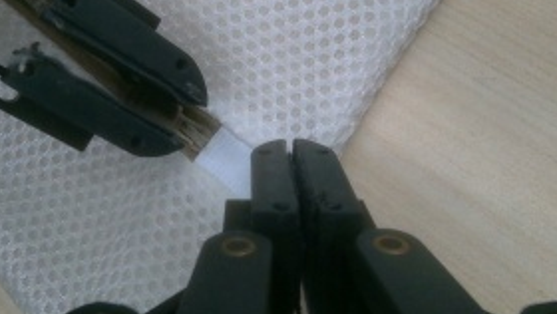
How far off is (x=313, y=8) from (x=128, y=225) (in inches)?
3.17

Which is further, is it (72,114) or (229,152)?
(229,152)

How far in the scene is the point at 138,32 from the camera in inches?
3.85

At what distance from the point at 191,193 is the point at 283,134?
28 millimetres

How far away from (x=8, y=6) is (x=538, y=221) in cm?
16.4

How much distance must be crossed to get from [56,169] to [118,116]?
1.60 inches

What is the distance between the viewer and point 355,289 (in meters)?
0.068

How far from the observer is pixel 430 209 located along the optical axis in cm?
11.8

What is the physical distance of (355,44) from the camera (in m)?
0.121

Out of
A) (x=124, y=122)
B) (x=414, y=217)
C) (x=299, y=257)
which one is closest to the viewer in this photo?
(x=299, y=257)

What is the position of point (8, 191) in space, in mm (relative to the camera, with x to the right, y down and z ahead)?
(-80, 10, 122)

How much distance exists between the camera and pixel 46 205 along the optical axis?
12.1cm

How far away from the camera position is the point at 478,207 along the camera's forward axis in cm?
11.7

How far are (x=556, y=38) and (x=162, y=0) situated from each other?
112mm

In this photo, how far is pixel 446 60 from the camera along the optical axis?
12.3 cm

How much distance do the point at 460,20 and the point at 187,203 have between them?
91 mm

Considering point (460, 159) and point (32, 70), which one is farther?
point (460, 159)

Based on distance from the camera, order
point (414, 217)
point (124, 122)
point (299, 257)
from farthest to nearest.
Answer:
1. point (414, 217)
2. point (124, 122)
3. point (299, 257)

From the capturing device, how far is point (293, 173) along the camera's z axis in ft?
0.280

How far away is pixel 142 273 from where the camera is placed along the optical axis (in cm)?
10.2

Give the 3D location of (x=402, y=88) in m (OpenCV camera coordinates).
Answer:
(0.035, -0.019, 0.123)

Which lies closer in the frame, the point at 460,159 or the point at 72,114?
the point at 72,114

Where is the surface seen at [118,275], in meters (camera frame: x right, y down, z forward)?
(-0.039, 0.029, 0.102)
